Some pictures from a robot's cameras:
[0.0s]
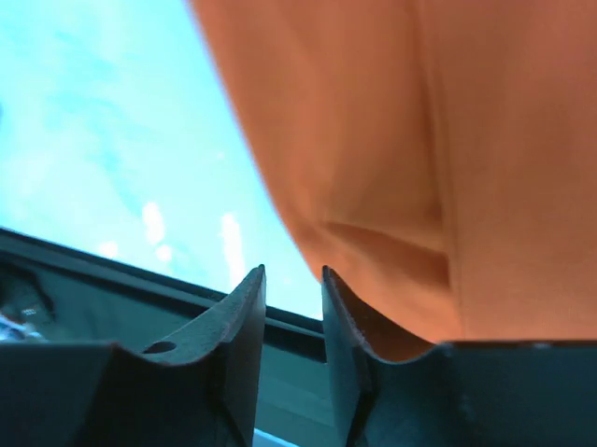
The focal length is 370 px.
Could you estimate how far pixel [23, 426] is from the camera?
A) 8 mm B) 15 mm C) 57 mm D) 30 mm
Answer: D) 30 mm
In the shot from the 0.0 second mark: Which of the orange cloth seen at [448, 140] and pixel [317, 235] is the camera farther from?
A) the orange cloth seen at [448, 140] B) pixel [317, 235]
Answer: B) pixel [317, 235]
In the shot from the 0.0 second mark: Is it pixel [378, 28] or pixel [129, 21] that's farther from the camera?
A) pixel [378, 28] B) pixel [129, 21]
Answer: B) pixel [129, 21]
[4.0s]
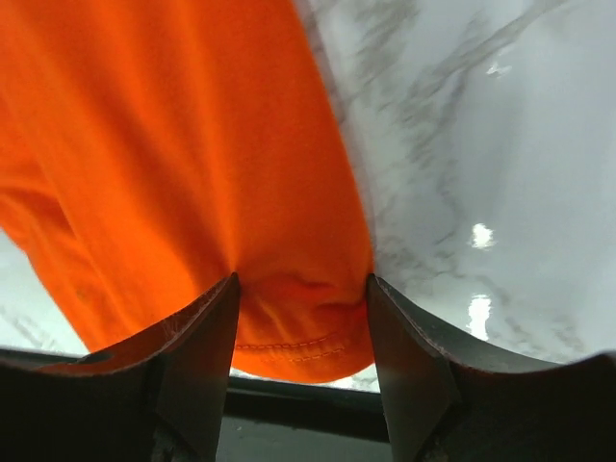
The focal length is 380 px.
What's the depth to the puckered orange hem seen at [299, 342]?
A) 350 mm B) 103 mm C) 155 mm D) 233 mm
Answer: C) 155 mm
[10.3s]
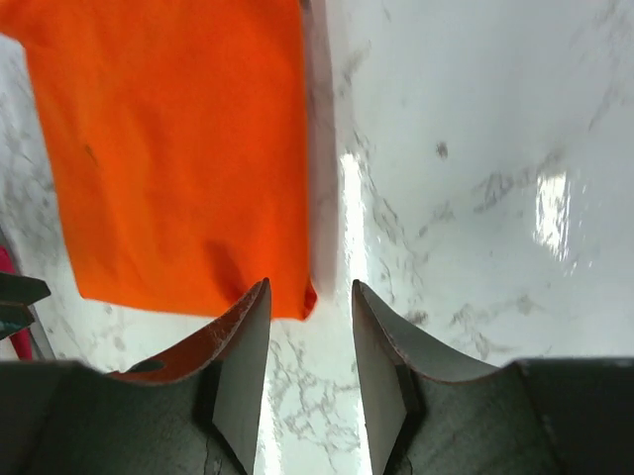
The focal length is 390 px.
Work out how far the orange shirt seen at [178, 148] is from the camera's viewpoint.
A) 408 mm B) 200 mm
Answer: B) 200 mm
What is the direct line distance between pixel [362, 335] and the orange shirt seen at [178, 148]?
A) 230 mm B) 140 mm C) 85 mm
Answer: B) 140 mm
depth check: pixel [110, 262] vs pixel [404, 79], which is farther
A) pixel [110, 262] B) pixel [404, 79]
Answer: A) pixel [110, 262]
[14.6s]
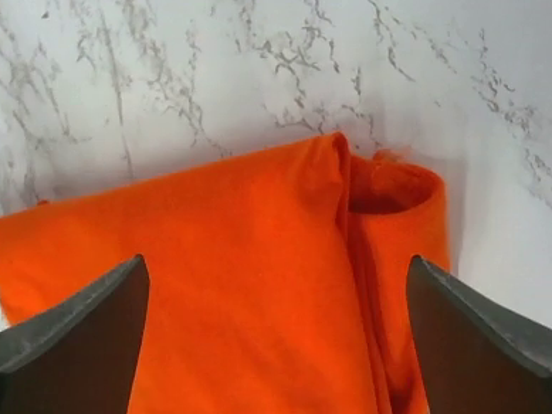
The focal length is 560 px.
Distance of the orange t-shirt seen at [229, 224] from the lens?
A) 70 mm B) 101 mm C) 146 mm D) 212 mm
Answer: D) 212 mm
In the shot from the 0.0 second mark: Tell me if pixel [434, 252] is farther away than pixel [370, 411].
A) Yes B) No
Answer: A) Yes
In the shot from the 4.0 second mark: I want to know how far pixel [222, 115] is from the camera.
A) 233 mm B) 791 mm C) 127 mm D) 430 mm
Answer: C) 127 mm
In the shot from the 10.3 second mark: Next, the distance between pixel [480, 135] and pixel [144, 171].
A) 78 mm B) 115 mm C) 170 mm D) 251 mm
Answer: C) 170 mm
